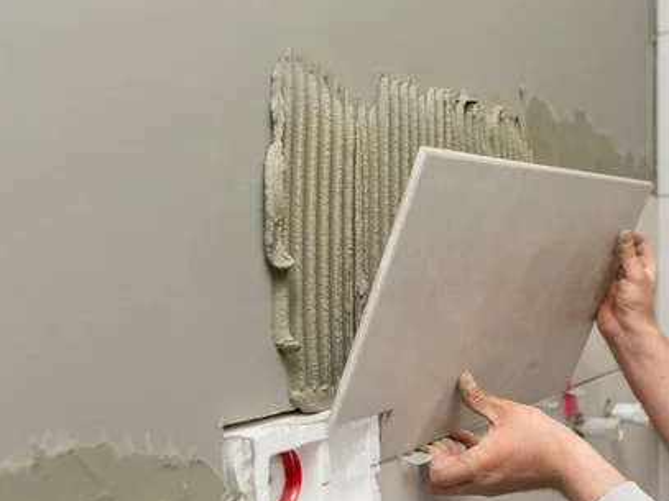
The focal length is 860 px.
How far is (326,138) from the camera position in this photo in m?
0.76

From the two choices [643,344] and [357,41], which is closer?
[357,41]

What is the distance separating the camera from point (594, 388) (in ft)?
4.80

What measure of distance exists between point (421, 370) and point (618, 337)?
1.36ft

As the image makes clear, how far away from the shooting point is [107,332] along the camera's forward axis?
0.57 meters

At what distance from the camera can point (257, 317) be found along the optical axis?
0.71 m

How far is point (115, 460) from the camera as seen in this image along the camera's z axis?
1.91 feet

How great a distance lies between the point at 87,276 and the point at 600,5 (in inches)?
45.2

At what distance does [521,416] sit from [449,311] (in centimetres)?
13

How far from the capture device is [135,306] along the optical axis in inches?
23.4

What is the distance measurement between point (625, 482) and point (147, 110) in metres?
0.53

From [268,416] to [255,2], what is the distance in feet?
1.12

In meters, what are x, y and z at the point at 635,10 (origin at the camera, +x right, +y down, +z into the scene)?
(0.57, -0.45, 1.63)

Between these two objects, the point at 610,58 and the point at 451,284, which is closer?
the point at 451,284

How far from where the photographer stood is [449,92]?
0.97m

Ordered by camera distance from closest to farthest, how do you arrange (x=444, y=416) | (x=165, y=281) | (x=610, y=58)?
(x=165, y=281) < (x=444, y=416) < (x=610, y=58)

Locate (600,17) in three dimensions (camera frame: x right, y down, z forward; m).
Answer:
(0.44, -0.39, 1.44)

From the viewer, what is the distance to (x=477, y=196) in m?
0.76

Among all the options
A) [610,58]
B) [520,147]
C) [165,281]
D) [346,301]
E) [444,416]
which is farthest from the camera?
[610,58]

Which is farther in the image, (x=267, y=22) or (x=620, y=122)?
(x=620, y=122)

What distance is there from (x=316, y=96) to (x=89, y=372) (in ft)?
1.07

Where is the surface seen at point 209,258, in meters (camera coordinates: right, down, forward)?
(-0.09, 0.01, 0.66)

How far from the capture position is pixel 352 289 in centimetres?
81
